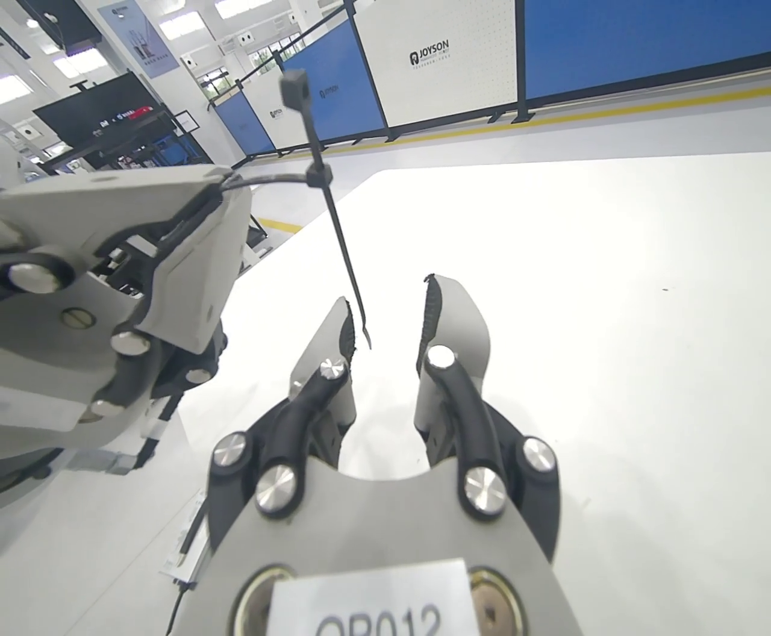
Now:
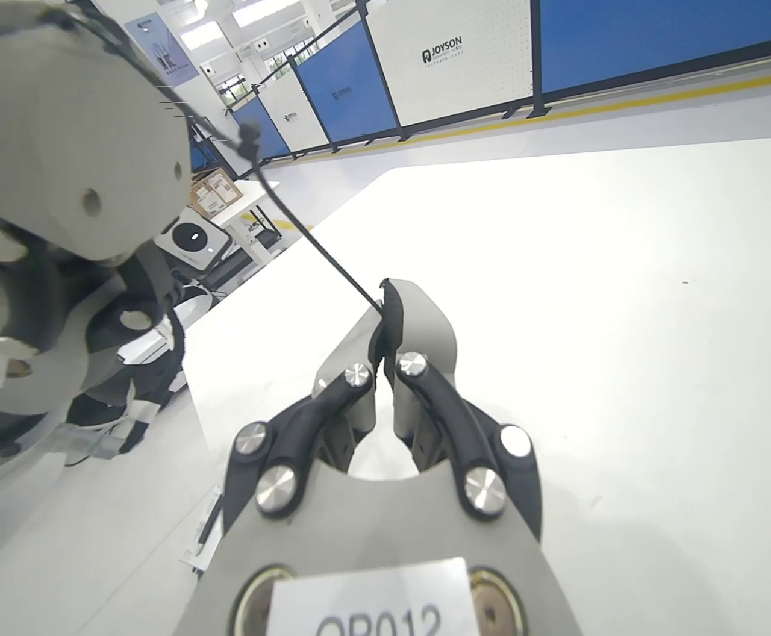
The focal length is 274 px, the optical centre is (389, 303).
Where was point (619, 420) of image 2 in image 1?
[606, 423]
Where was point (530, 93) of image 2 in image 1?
[514, 98]
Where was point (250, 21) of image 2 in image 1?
[234, 14]
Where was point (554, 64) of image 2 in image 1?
[537, 72]
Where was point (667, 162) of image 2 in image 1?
[647, 172]
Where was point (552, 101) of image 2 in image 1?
[536, 107]
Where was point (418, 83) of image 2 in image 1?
[406, 84]
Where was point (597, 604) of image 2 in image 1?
[589, 604]
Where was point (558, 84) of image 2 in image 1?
[541, 90]
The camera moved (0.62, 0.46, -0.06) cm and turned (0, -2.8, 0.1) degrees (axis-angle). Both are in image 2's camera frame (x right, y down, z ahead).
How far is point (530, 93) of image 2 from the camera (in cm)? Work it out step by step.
Same point in image 1: (514, 98)
Lens distortion: small
Without the rotation = (514, 98) rotated by (0, 2.8, -0.1) degrees = (530, 93)
Shift in x = 530 - 530 = 0 px, too small to triangulate
Depth ≈ 188.2 cm
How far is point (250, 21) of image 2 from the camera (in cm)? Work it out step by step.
Same point in image 1: (234, 14)
Lens distortion: small
Without the rotation = (234, 14) rotated by (0, 2.8, -0.1) degrees = (251, 22)
Shift in x = 251 - 250 = 1 px, too small to triangulate
Depth ≈ 368.2 cm
